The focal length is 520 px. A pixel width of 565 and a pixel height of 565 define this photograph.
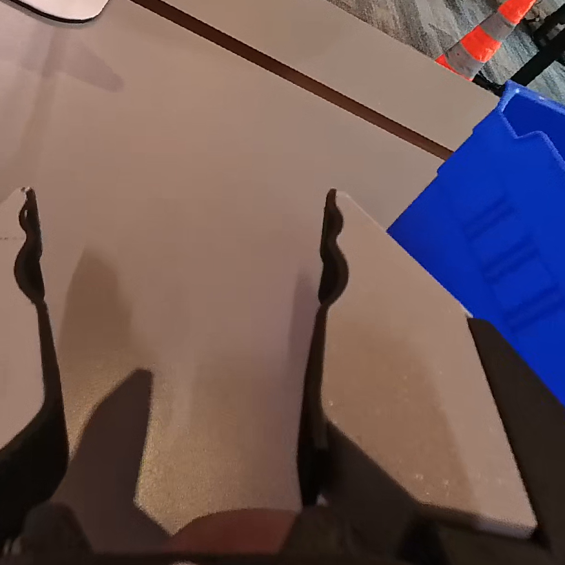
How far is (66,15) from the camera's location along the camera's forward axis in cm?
26.4

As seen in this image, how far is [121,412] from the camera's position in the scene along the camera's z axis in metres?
0.175

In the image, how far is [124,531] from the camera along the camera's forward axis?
15.8 cm

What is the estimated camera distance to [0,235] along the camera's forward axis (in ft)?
0.325

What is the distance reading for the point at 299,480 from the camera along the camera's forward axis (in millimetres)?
192

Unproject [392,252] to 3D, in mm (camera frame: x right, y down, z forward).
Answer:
(21, -7, 112)

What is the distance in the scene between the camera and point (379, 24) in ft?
9.461

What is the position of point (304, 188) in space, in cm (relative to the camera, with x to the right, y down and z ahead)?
(0.9, -5.6, 30.4)

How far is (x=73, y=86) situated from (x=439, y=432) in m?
0.242

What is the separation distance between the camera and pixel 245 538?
0.585 ft

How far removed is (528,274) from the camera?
9.08 inches

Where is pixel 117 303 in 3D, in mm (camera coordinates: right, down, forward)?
(-66, 8, 195)

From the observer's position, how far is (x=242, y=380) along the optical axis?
210 millimetres
